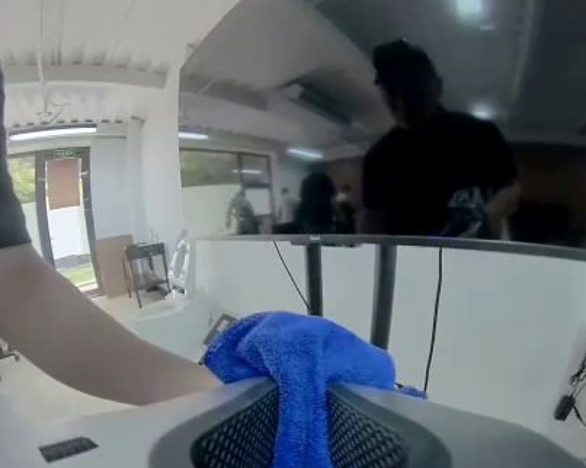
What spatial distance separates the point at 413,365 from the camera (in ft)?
2.476

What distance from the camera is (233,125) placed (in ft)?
1.777

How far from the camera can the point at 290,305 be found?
1272 millimetres

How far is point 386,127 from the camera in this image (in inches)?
11.67

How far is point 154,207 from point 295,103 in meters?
3.107

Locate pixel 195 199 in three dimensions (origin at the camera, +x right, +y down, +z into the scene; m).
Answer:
(-0.328, -0.121, 0.727)

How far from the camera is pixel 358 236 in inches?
13.28

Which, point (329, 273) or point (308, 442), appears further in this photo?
point (329, 273)

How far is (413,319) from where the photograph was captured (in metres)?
0.760

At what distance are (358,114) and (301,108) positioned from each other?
0.395ft

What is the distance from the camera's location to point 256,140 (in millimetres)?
486

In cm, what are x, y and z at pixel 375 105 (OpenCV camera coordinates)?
(12.0, -19.7, 30.3)

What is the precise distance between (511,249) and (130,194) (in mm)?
4384

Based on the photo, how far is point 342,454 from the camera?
0.069 m

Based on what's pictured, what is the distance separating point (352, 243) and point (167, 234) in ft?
9.093

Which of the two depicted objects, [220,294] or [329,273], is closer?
[329,273]

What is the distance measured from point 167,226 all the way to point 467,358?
2986 mm

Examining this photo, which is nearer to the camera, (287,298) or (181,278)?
(287,298)

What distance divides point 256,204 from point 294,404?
452 mm

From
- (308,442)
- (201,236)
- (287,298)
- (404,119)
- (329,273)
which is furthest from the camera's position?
(287,298)

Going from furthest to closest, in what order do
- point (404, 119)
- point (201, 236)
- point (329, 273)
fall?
point (329, 273) → point (201, 236) → point (404, 119)

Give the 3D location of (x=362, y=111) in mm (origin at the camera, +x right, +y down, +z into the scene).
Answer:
(104, -193, 318)

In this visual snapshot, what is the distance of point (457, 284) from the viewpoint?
645 millimetres
